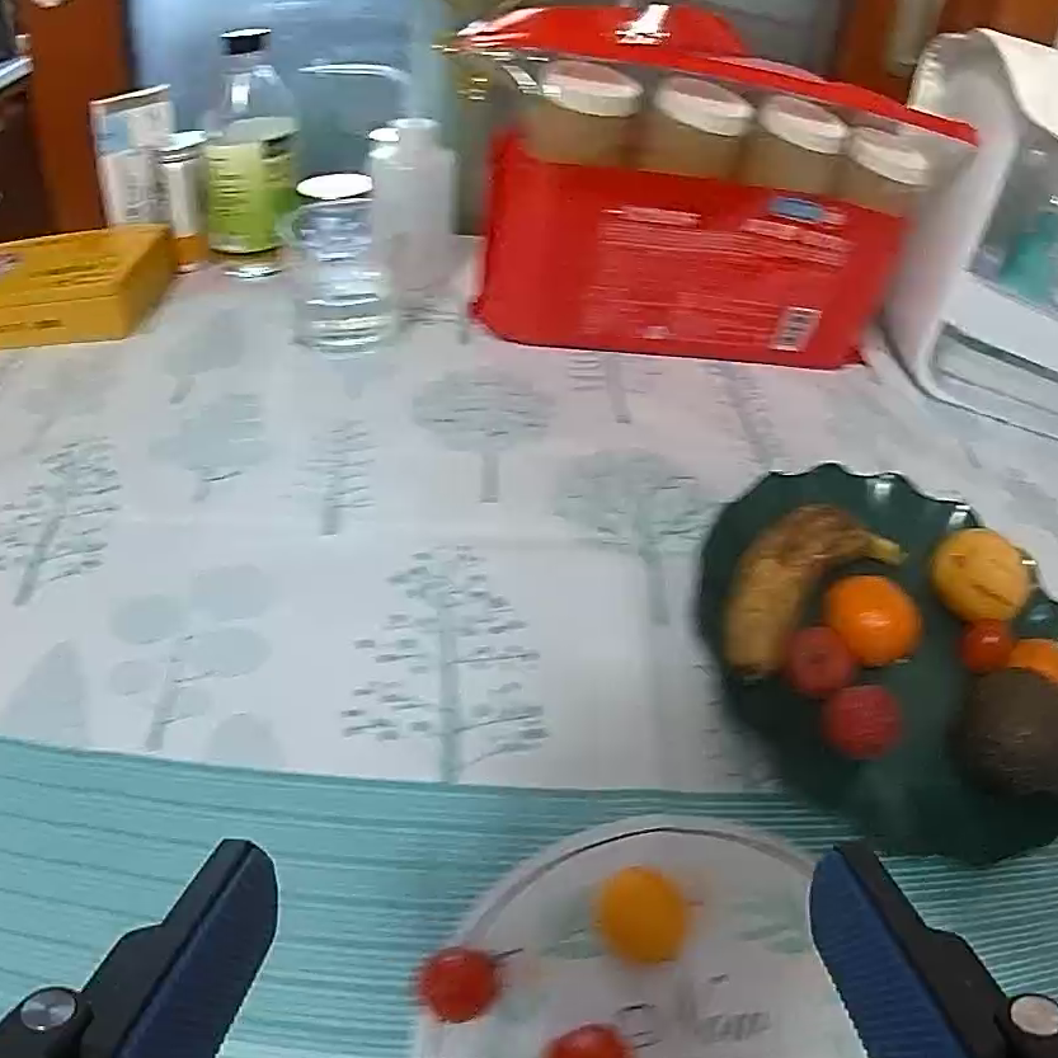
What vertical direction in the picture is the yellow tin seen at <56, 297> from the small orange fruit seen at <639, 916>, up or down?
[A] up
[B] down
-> A
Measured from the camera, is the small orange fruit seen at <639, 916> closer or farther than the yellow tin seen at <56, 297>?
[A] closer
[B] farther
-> A
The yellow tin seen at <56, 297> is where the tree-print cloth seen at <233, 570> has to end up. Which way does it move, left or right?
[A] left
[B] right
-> A
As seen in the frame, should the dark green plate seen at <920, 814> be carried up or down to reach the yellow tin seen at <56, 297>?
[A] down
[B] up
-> B
